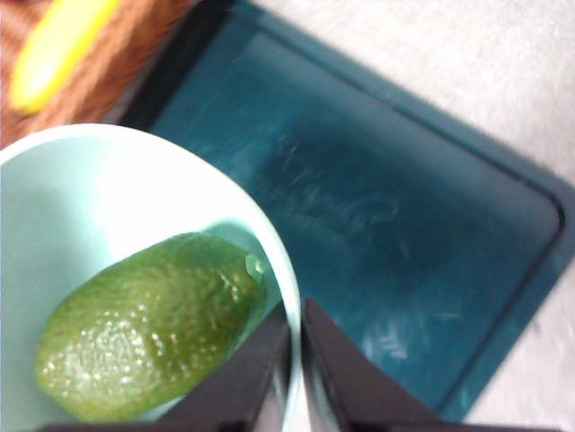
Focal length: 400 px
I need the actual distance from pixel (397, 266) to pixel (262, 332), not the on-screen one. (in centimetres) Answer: As the crow flies, pixel (397, 266) to pixel (262, 332) is 14.7 cm.
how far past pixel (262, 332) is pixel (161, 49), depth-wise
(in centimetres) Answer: The difference in camera distance, pixel (161, 49) minus pixel (262, 332), is 17.0 cm.
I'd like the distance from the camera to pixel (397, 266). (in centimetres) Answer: From the viewpoint of this photo, pixel (397, 266) is 23.0 cm away.
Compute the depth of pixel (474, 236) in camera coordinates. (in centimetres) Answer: The scene depth at pixel (474, 236) is 22.3 cm.
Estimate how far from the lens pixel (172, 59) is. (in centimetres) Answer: From where the picture was taken, pixel (172, 59) is about 26.7 cm away.
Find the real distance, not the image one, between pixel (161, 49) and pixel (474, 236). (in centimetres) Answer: Pixel (161, 49) and pixel (474, 236) sit about 22.7 cm from each other.
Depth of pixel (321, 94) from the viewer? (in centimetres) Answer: Pixel (321, 94) is at a depth of 24.6 cm.
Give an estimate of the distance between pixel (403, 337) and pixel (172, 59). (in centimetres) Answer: The distance separating pixel (403, 337) and pixel (172, 59) is roughly 22.5 cm.
